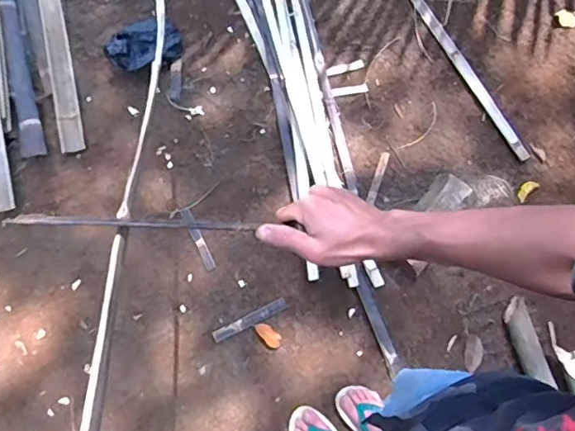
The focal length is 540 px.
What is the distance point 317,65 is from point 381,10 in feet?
1.03

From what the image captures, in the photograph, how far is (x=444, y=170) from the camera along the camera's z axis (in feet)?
5.31

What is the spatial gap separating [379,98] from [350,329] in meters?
0.73

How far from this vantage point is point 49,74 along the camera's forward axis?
1.73 meters

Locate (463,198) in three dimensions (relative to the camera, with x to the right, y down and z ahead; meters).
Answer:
(0.478, -0.046, 1.445)

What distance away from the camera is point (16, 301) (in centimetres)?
156.1

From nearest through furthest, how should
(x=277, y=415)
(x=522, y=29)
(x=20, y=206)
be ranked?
(x=277, y=415)
(x=20, y=206)
(x=522, y=29)

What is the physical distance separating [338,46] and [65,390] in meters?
1.31

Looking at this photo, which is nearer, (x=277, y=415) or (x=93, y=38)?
(x=277, y=415)

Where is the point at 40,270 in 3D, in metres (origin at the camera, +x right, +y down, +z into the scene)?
(-0.700, 0.157, 1.584)

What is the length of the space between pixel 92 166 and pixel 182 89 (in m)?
0.36

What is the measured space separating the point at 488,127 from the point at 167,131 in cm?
99.0

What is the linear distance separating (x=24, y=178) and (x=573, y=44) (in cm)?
177.0

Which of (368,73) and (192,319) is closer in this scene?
(192,319)

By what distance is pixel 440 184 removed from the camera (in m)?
1.52

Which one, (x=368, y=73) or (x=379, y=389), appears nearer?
(x=379, y=389)

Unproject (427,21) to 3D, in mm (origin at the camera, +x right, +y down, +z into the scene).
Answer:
(468, -647, 1780)

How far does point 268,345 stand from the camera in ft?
4.82

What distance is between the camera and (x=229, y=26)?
1801 millimetres

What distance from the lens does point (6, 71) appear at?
1.71m

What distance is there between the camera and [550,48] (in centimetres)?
170.9

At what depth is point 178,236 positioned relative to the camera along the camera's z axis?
1569mm

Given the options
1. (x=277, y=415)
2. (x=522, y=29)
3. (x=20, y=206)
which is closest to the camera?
(x=277, y=415)
